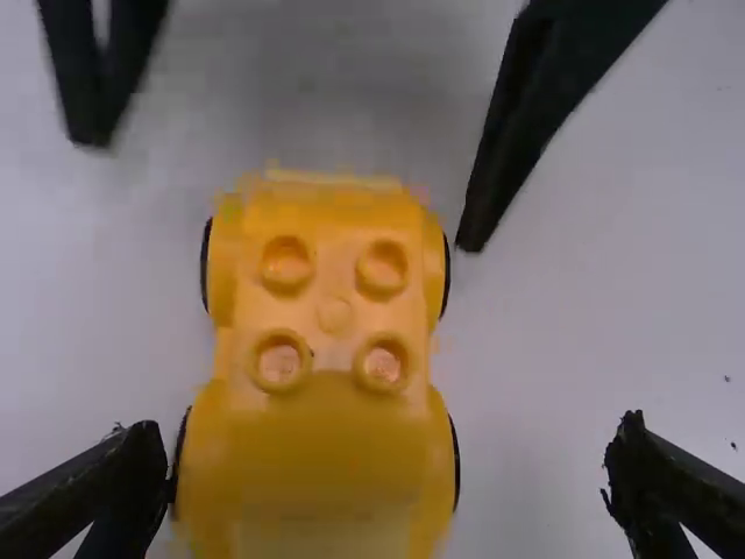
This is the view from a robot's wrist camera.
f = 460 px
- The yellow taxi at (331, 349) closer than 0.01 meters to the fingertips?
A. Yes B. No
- B
